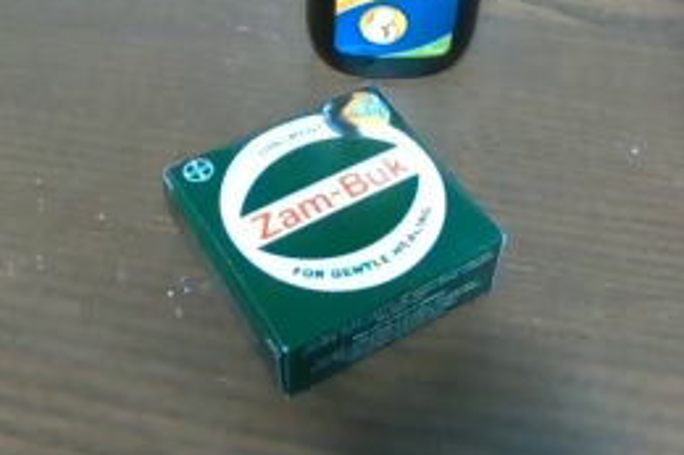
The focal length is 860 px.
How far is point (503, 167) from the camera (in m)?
0.255
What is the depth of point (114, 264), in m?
0.233
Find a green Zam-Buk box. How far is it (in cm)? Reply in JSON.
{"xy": [348, 240], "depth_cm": 20.9}
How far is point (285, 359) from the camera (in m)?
0.198
